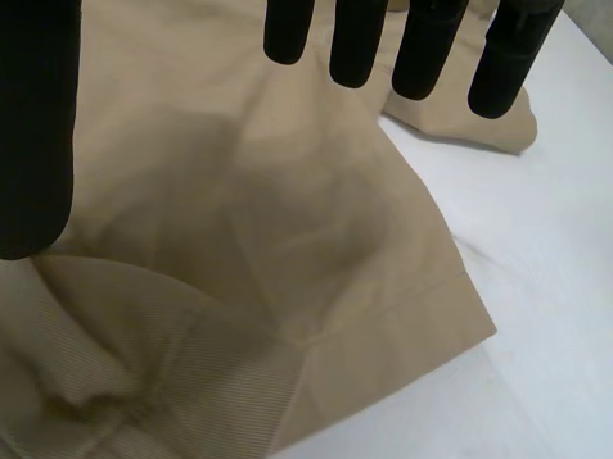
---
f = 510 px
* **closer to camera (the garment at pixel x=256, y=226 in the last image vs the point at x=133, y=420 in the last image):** point at x=133, y=420 in the last image
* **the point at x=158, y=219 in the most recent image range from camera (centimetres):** 21
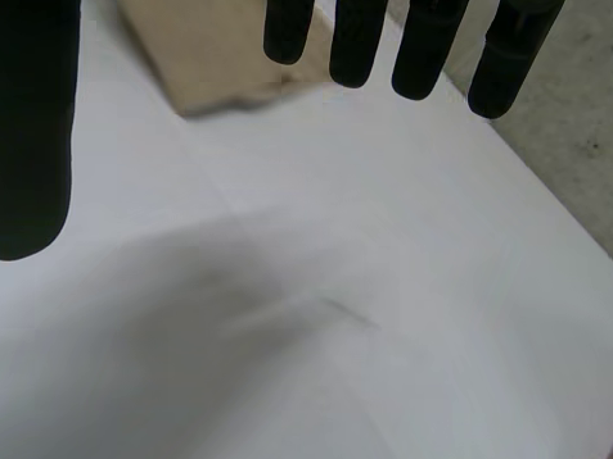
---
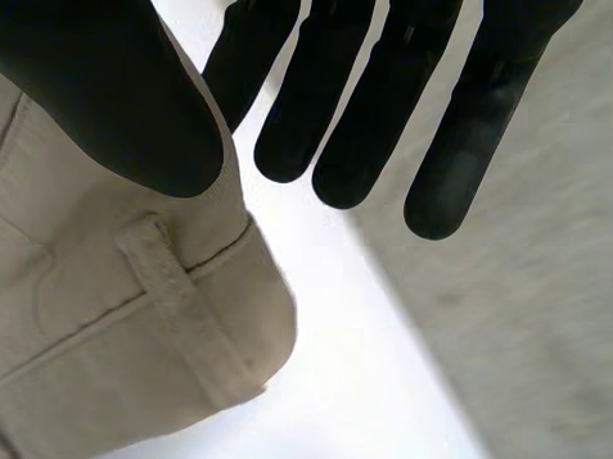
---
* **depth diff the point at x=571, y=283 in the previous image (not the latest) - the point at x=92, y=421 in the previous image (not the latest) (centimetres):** 34
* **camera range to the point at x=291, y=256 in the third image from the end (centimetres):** 23
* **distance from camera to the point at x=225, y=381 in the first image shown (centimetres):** 18
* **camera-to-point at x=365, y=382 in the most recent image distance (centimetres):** 57
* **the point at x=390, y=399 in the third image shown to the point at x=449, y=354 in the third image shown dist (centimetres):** 17
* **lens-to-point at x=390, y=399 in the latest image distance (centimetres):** 59
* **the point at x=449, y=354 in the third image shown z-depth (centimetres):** 72
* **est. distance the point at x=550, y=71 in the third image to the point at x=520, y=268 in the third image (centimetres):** 24
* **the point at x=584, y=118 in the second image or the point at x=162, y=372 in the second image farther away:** point at x=584, y=118 in the second image
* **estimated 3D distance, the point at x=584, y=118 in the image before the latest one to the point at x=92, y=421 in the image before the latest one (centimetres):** 67
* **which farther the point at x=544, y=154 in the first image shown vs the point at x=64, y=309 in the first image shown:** point at x=544, y=154 in the first image shown
